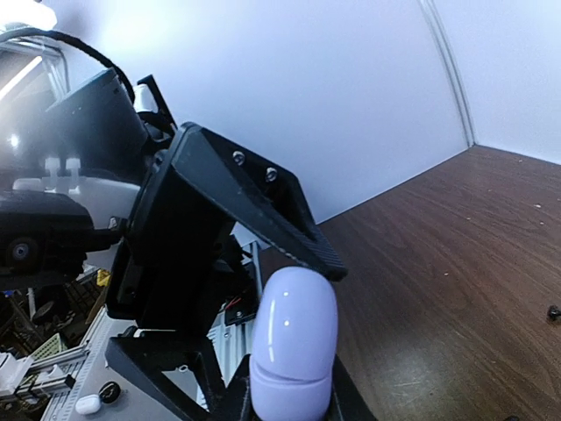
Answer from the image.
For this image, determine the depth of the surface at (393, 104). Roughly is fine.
Roughly 73 cm from the viewpoint.

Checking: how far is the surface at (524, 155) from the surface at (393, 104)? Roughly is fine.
~38 cm

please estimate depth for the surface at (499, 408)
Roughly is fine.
Somewhere near 19 cm.

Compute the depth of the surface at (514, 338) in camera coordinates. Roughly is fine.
About 25 cm from the camera.

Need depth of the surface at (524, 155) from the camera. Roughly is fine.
It's 56 cm away.

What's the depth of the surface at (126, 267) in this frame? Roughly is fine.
Maybe 14 cm.

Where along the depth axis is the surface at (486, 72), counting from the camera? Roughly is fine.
Looks like 60 cm.

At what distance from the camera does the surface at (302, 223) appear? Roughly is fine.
The camera is 12 cm from the surface at (302, 223).

